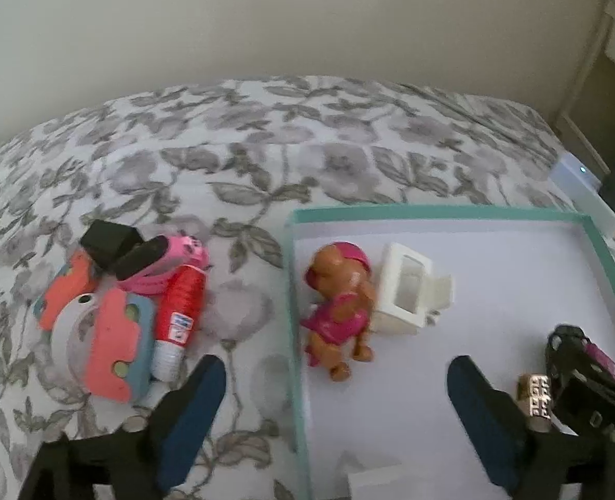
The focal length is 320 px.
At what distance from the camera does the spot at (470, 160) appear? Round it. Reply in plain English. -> Depth: 29 cm.
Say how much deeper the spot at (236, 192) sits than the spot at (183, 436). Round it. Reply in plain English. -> It's 19 cm farther away.
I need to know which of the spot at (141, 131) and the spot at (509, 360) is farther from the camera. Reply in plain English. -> The spot at (141, 131), I'd say.
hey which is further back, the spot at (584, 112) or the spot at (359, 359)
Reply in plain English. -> The spot at (584, 112) is more distant.
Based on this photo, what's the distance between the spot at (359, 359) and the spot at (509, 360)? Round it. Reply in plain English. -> About 11 cm apart.
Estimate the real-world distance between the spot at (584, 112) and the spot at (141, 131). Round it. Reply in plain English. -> Around 69 cm, point to point.
